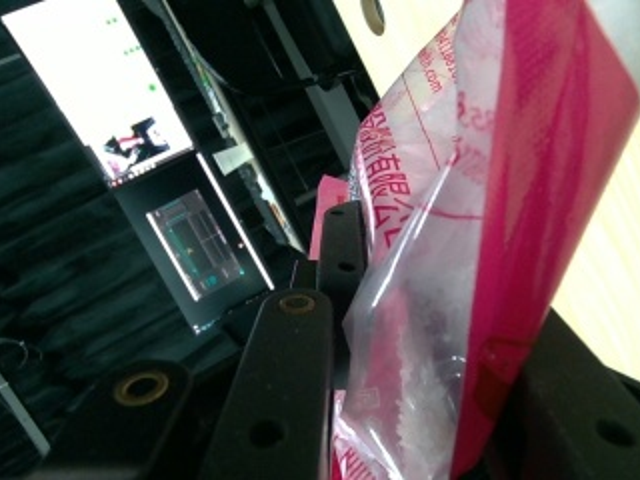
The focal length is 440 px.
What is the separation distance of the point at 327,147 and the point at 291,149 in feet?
0.579

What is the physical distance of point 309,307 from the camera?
0.078 m

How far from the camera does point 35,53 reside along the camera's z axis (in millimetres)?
1675

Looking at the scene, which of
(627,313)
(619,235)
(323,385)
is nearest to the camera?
(323,385)

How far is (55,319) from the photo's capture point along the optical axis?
221.0 centimetres

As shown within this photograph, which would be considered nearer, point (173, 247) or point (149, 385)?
point (149, 385)

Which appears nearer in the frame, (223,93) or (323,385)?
(323,385)

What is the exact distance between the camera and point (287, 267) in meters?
2.069

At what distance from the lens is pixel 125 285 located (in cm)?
224.8

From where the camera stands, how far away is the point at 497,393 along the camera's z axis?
60 millimetres

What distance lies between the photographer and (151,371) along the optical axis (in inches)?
2.49

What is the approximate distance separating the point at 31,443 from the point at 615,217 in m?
2.705

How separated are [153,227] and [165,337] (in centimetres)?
74.7

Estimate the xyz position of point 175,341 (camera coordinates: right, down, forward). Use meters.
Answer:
(-0.749, 0.526, 2.326)

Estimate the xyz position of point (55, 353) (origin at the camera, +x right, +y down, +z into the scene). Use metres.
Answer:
(-1.290, 0.554, 2.225)

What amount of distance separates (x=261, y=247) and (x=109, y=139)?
72.9 cm

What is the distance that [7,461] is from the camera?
220.6cm

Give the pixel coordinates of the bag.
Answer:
(493, 201)
